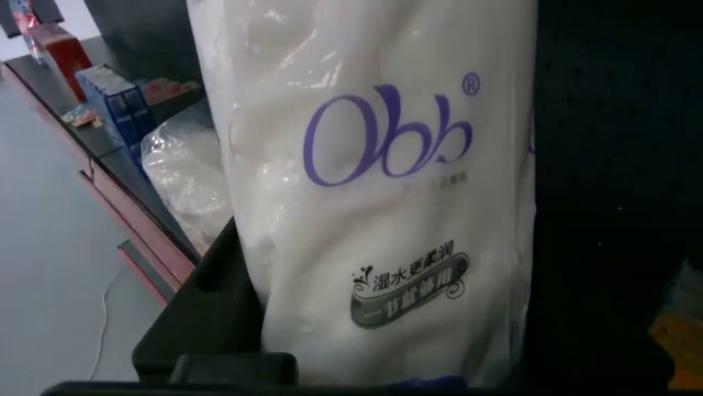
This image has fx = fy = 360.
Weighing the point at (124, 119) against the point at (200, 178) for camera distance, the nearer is the point at (200, 178).
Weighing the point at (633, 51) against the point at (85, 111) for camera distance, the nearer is the point at (633, 51).
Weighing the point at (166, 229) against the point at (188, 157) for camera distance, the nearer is the point at (188, 157).
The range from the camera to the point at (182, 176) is 28 cm.
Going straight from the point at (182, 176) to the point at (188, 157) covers 2 cm.
